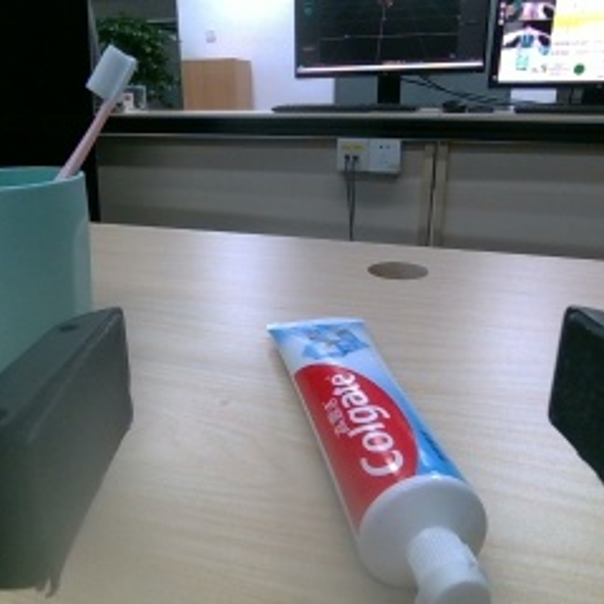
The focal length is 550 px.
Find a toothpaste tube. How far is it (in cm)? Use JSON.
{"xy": [411, 502], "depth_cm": 14.9}
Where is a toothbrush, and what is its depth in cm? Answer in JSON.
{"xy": [114, 69], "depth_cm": 28.7}
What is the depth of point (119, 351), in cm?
9.8
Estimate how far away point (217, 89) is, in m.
2.743
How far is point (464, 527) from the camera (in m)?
0.150
